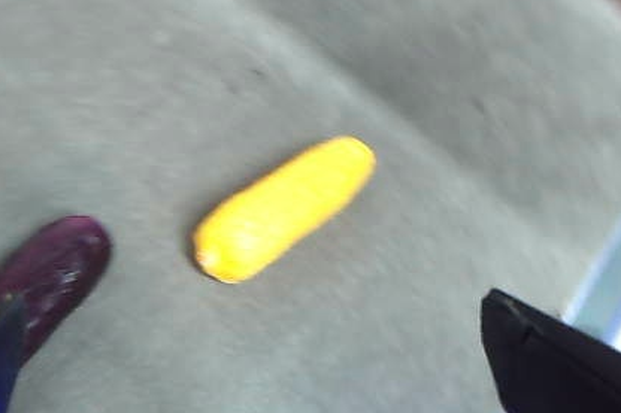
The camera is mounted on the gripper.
If a person described the yellow corn cob at (253, 228) as being to the left of the glossy purple eggplant at (60, 263) here, did they make an error?
(A) yes
(B) no
Answer:
(A)
Which way, left or right in the camera's view, would the yellow corn cob at (253, 228) move if kicked on the side turned away from the glossy purple eggplant at (60, 263)?
(A) left
(B) right
Answer:
(A)
